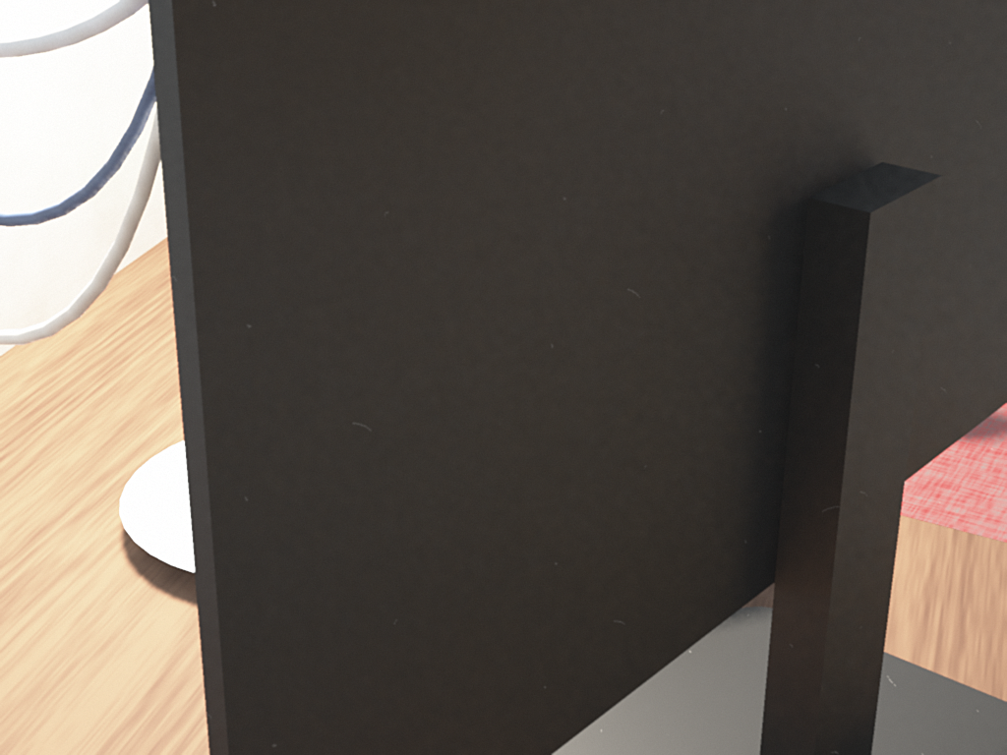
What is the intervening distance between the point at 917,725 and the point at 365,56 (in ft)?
1.58

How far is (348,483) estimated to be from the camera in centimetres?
45.3

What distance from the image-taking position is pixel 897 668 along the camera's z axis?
31.90 inches

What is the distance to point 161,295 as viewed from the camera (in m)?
1.26

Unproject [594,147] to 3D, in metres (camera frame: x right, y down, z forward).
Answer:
(0.027, -0.068, 0.498)

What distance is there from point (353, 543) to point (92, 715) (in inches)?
14.86

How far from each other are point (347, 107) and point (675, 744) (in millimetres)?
429

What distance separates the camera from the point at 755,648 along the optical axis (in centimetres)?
82.5

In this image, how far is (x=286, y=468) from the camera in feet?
1.42

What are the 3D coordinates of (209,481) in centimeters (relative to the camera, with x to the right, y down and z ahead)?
(-7.1, 2.5, 41.1)

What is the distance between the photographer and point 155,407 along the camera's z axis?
108.5 cm

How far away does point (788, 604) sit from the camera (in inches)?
26.60

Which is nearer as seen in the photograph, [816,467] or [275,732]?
[275,732]

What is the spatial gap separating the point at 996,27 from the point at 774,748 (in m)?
0.31

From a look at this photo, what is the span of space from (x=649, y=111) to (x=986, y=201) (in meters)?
0.28

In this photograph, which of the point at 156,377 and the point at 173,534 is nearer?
the point at 173,534

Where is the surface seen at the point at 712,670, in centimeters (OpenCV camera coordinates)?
(10.0, 14.0, 80.8)

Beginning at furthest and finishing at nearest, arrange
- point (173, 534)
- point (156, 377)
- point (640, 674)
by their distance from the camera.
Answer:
point (156, 377) > point (173, 534) > point (640, 674)

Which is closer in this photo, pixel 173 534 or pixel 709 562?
pixel 709 562

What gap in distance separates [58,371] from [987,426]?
1.995 ft

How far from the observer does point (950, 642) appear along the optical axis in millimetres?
849

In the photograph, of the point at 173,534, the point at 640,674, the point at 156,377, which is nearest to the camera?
the point at 640,674

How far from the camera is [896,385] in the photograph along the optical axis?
653mm
